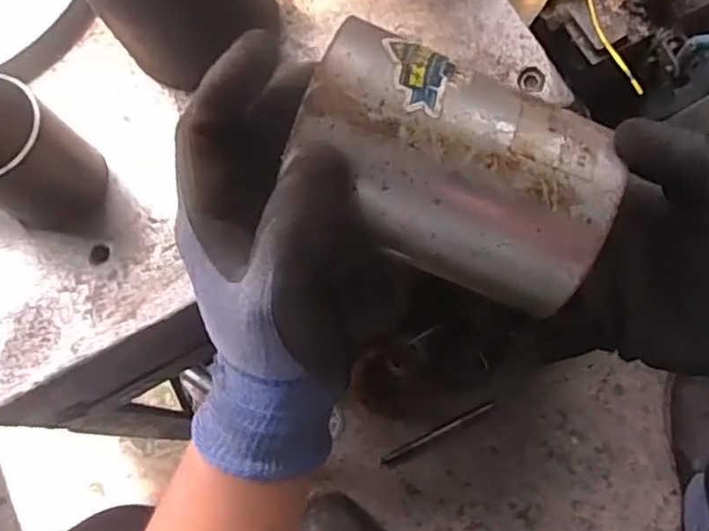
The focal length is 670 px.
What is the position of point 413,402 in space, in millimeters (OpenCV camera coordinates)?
(76, 171, 833)

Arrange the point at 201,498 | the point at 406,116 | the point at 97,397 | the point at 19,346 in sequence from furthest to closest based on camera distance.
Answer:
the point at 97,397
the point at 19,346
the point at 201,498
the point at 406,116

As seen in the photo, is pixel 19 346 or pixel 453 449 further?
pixel 453 449

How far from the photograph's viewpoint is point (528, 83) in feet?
1.565

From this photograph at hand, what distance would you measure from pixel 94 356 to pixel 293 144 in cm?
27.5

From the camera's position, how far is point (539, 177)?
257 mm

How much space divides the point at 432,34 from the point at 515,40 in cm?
6.2

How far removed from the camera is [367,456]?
84.4 cm

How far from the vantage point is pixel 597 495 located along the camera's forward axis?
0.800 m

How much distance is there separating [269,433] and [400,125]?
14.5 cm

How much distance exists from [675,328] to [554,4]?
390mm

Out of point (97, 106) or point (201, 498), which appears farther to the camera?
point (97, 106)

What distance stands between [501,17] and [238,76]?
0.282m

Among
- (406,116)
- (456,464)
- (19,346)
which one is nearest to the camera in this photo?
(406,116)

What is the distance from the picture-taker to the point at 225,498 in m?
0.301

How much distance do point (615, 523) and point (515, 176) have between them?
685mm

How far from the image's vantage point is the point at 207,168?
28.2 cm

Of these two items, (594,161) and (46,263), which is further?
(46,263)

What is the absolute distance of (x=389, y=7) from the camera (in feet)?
1.652

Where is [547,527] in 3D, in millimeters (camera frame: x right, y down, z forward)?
(235, 320, 797)

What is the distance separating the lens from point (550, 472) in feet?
2.663

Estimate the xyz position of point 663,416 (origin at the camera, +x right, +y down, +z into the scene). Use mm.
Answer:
(388, 190, 804)

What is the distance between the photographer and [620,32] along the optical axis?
56.6 cm
